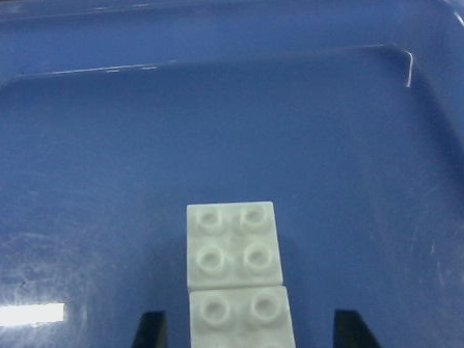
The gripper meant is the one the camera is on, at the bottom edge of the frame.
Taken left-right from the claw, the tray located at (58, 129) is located 0.086 m to the left.
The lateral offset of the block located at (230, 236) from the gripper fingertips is 0.006 m to the left.
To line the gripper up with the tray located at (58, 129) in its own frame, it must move 0.068 m up.
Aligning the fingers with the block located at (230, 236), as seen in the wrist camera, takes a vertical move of 0.032 m up.
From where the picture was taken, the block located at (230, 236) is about 0.168 m away.
